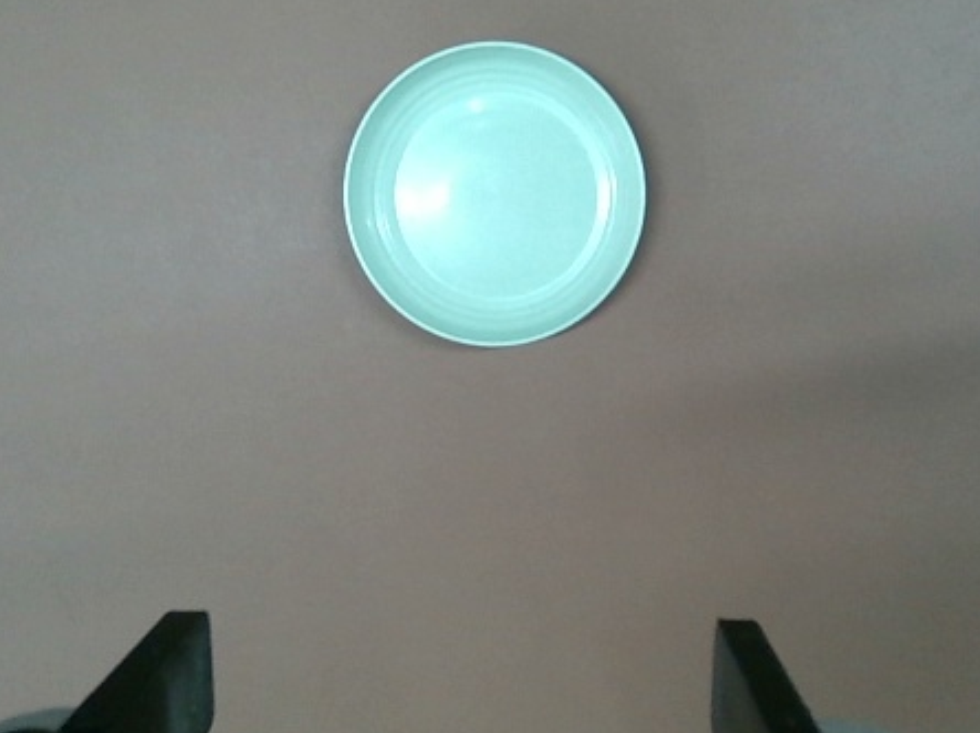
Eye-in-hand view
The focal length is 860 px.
Is the green plate at (494, 197) within a radius of 200 millimeters around the gripper fingertips?
[1] No
[2] Yes
=> 1
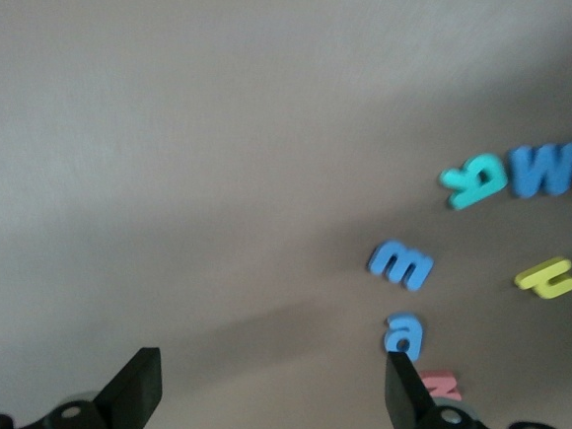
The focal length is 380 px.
Is the pinkish-red letter at (441, 383) within a radius of 80 millimeters around the gripper fingertips?
[1] Yes
[2] No
=> 2
